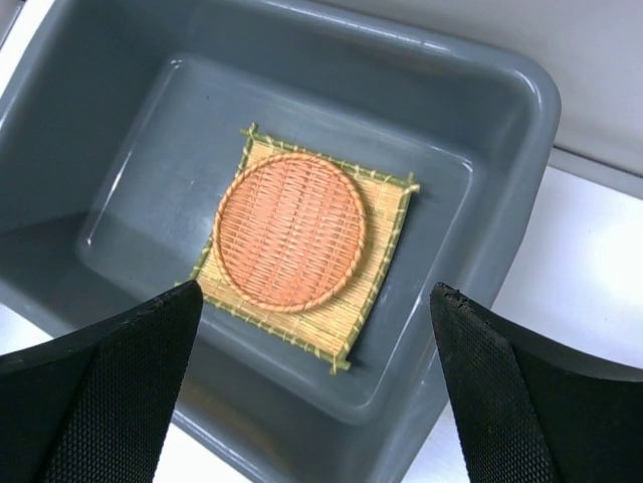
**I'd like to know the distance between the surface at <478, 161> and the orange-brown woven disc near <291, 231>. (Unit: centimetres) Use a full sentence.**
The distance from the surface at <478, 161> to the orange-brown woven disc near <291, 231> is 20.9 centimeters.

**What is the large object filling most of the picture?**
It is a grey plastic bin.

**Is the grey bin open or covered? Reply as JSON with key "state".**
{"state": "open"}

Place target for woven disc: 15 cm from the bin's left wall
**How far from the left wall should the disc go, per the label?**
The label says it should go 15 cm from the bin's left wall.

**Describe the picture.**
A round orange-brown woven disc lies on a square bamboo mat inside a grey plastic bin, with two dark gripper fingers in the foreground.

